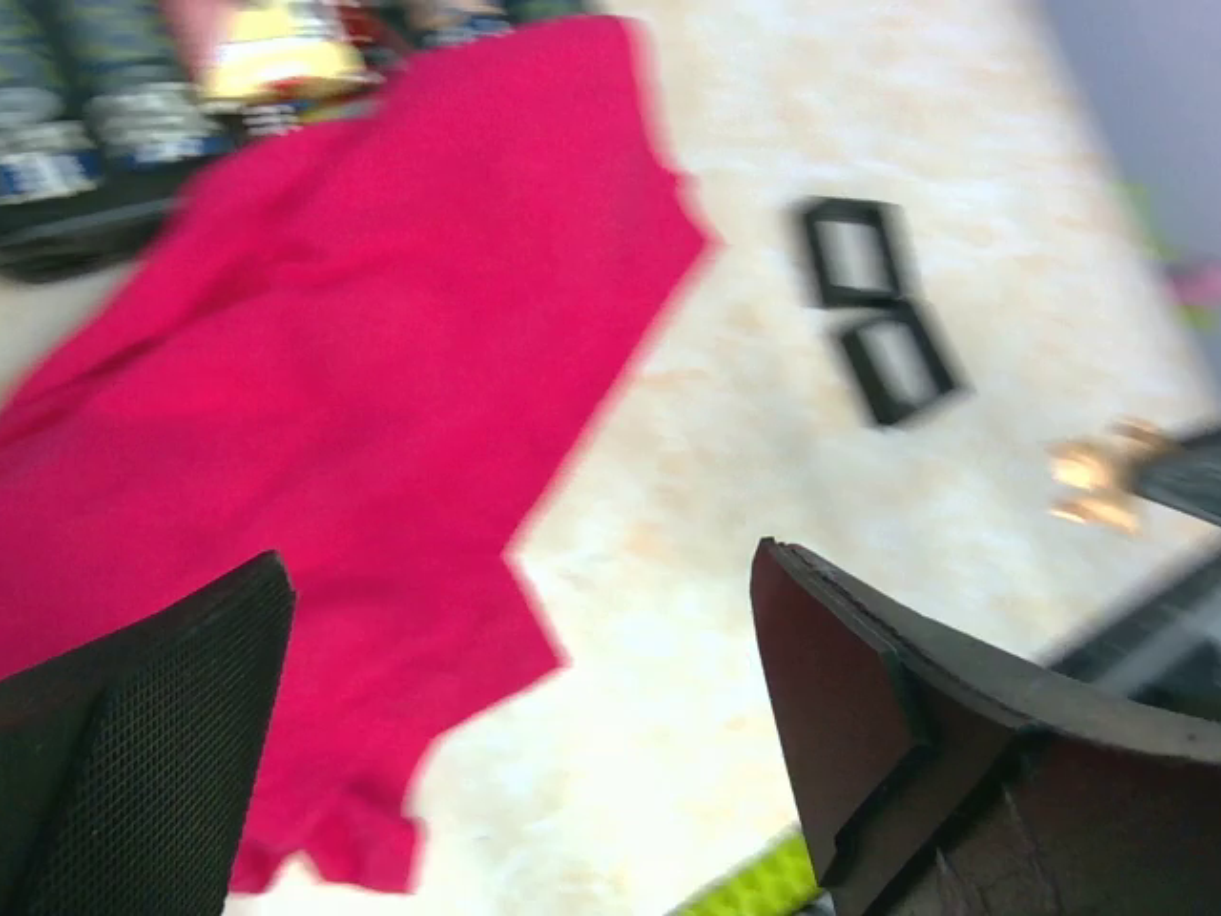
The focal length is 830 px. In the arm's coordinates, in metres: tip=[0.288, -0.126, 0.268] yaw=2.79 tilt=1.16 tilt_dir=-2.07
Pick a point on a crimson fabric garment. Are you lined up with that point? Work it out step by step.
Crimson fabric garment: pixel (323, 395)
Spot straight below the gripper: (359, 633)
Offset right in the image ≈ -0.023 m
Offset up in the image ≈ 0.102 m
Image right, in the arm's axes = (cos(yaw), sin(yaw)) = (cos(2.79), sin(2.79)) = (-0.939, 0.344)
Image up, in the arm's axes = (-sin(yaw), cos(yaw)) = (-0.344, -0.939)
Move = offset right · image right + offset up · image up = -0.023 · (-0.939, 0.344) + 0.102 · (-0.344, -0.939) = (-0.013, -0.104) m
Goal = tip + move = (0.288, -0.126) + (-0.013, -0.104) = (0.275, -0.230) m
Length of the move = √((-0.013)² + (-0.104)²) = 0.105 m
Lined up (within 0.02 m)? 0.105 ≥ 0.02, so no
